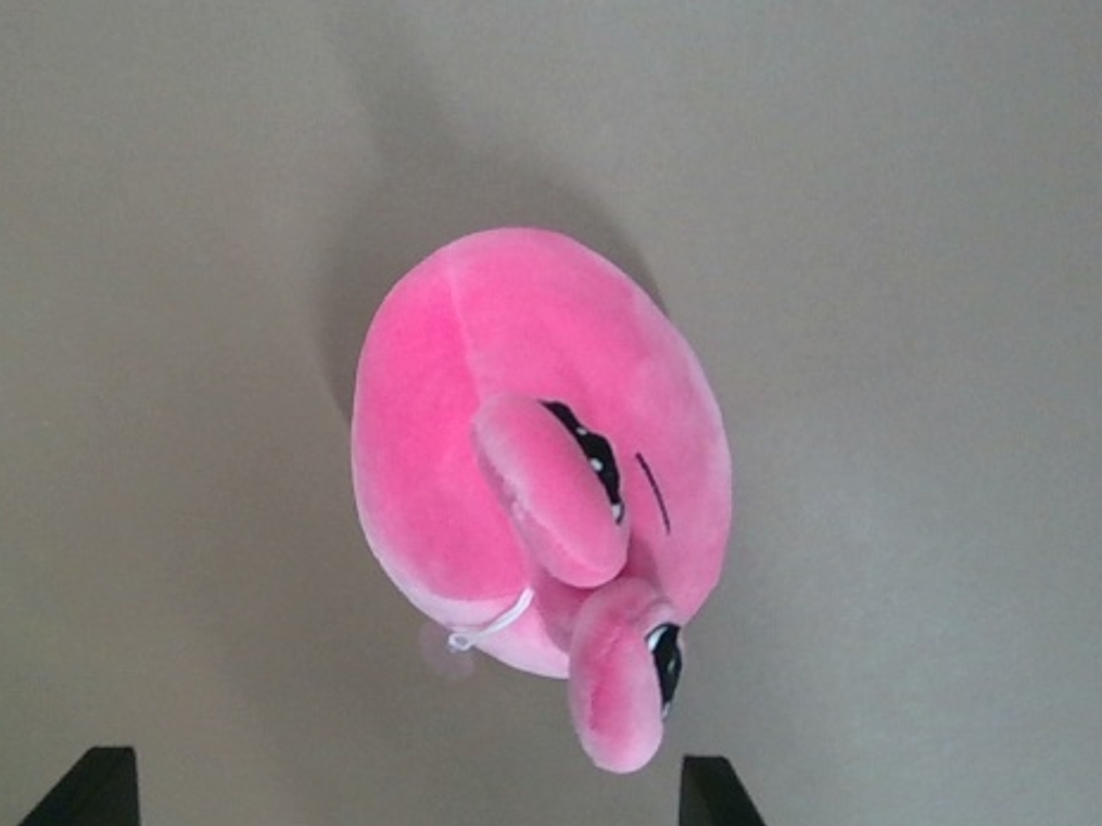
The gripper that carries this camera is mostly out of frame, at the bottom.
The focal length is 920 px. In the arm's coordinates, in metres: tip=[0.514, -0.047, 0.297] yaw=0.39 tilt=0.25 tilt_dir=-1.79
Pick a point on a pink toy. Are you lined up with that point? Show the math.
Pink toy: at (542, 454)
Where the gripper would land: (501, 516)
Offset right in the image ≈ 0.016 m
Offset up in the image ≈ 0.033 m
Image right, in the arm's axes = (cos(yaw), sin(yaw)) = (cos(0.39), sin(0.39)) = (0.925, 0.380)
Image up, in the arm's axes = (-sin(yaw), cos(yaw)) = (-0.380, 0.925)
Move = offset right * image right + offset up * image up = 0.016 * (0.925, 0.380) + 0.033 * (-0.380, 0.925) = (0.002, 0.037) m
Goal = tip + move = (0.514, -0.047) + (0.002, 0.037) = (0.516, -0.010) m
Distance to move = sqrt(0.002^2 + 0.037^2) = 0.037 m
Lined up (within 0.02 m)? 0.037 >= 0.02, so no
